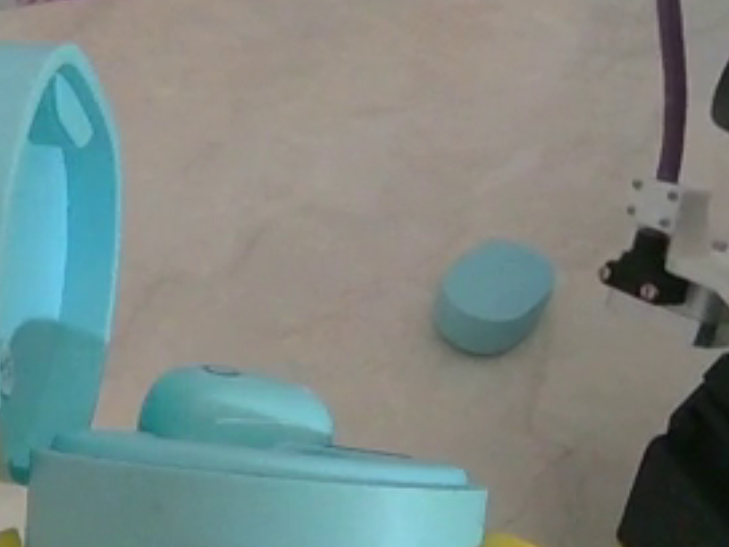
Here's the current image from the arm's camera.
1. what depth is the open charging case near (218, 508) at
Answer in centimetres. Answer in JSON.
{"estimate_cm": 7.5}
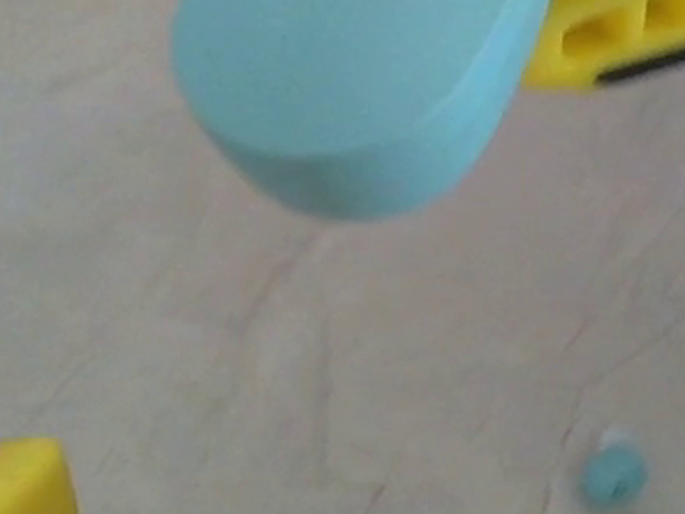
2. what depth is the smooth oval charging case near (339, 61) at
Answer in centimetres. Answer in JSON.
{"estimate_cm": 10.0}
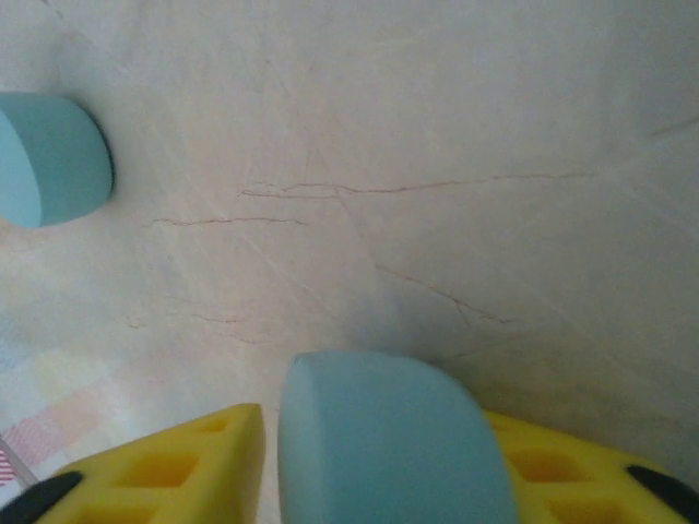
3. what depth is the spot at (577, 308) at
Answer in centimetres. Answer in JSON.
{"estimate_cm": 6.7}
